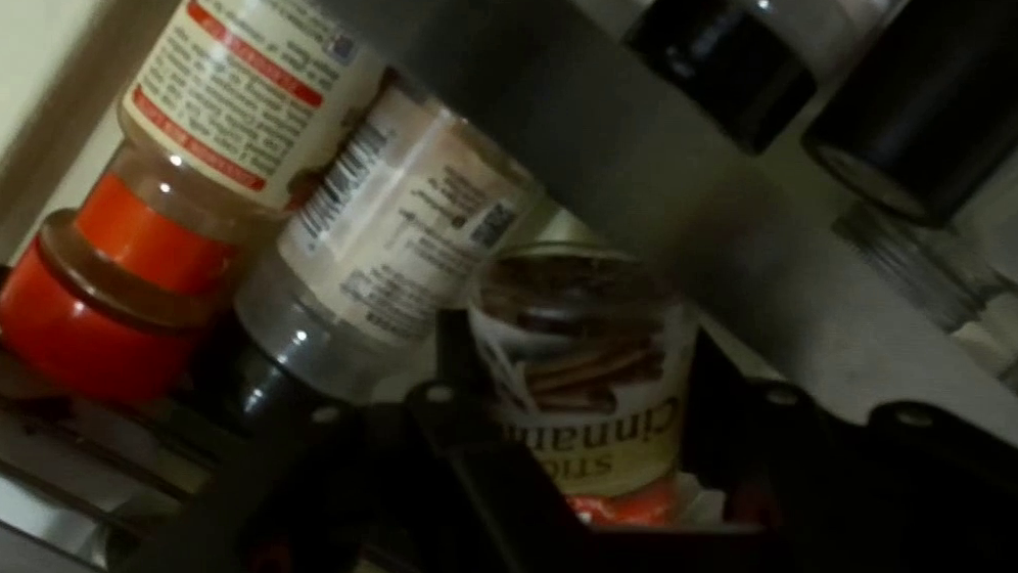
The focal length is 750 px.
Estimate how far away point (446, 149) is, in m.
0.154
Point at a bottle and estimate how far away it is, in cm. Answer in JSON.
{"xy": [252, 89], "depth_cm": 14.5}
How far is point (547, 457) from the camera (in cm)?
13.7
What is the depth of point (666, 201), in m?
0.124
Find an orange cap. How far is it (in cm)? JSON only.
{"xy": [112, 360], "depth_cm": 16.1}
